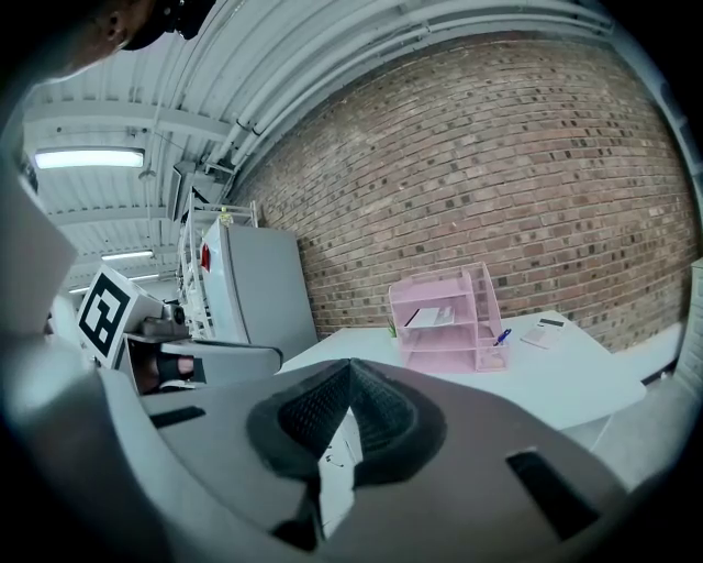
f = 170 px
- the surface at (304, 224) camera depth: 117.0 cm
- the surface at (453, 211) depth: 67.3 cm
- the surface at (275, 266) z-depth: 96.7 cm
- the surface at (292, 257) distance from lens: 109.0 cm
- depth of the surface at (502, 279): 59.1 cm
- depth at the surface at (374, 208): 87.8 cm
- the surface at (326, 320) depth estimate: 116.7 cm
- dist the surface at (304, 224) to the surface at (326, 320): 71.7 cm
